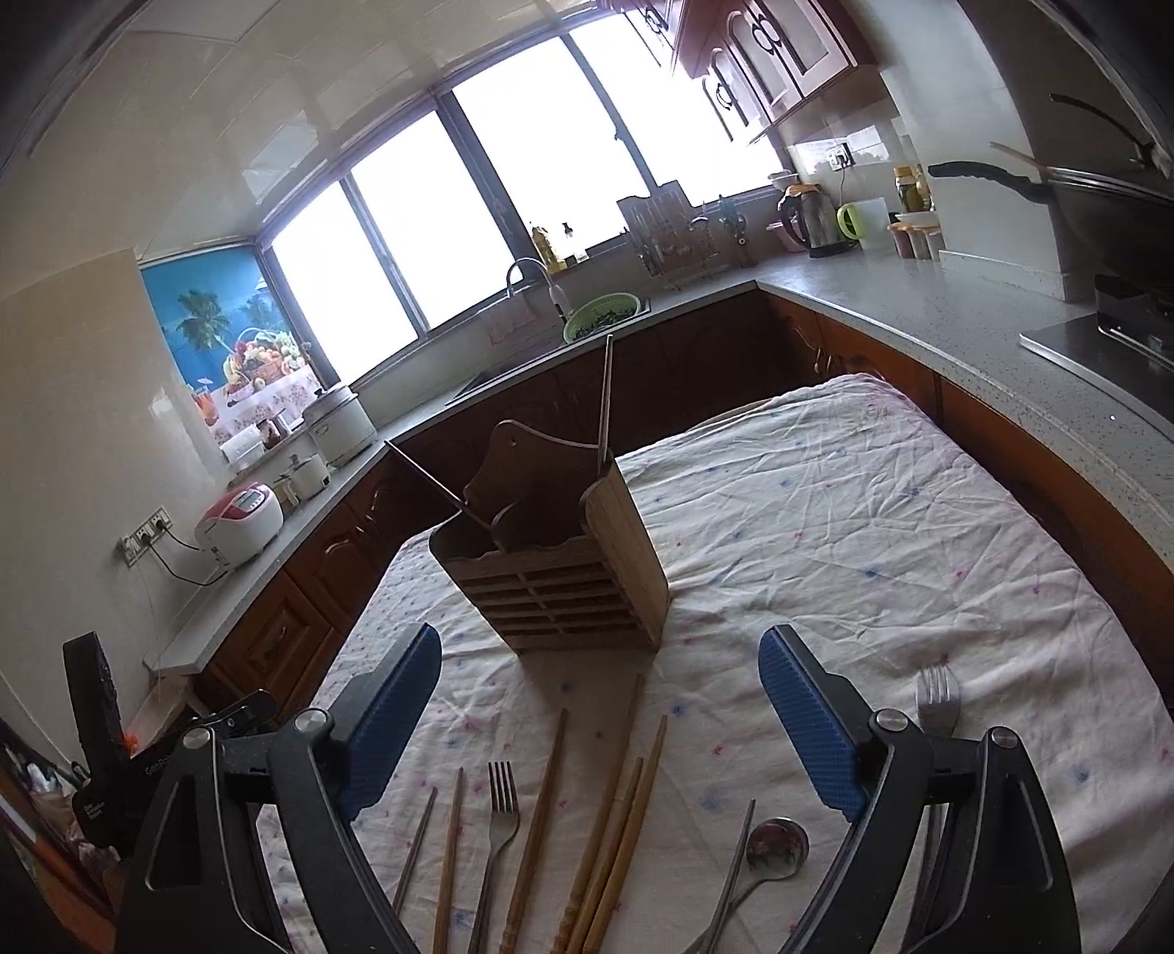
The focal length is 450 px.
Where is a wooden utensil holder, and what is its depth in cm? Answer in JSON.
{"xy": [564, 571], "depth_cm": 30.8}
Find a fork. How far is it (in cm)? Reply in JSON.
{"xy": [503, 823], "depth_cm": 24.7}
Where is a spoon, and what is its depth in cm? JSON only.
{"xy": [776, 846], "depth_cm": 16.2}
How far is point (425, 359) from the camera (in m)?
2.002
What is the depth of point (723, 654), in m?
0.299
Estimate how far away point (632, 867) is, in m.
0.193
